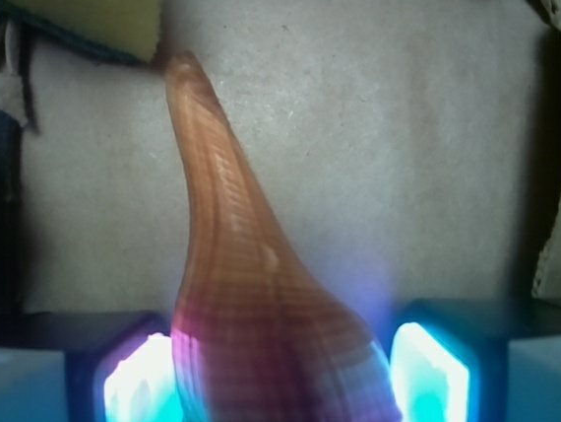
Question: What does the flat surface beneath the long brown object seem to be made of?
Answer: It looks like it's made of cardboard.

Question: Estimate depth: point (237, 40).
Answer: Roughly 2.5 in from the viewpoint.

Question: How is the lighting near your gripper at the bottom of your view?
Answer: There are bright, overexposed glows of cyan and pinkish-purple light on either side, while the edges of the view are dark.

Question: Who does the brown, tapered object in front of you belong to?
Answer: I can't tell who owns it from a photo.

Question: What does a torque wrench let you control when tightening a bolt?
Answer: How much torque is applied

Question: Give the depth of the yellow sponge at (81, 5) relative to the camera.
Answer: About 1.7 in.

